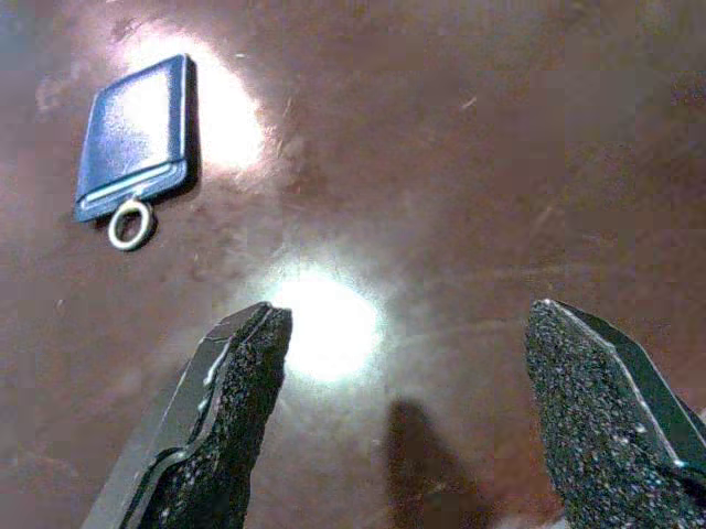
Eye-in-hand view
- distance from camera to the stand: not in frame
- true distance the surface at (83, 240) to the surface at (438, 66): 20cm
- estimated depth of the blue fob: 23cm
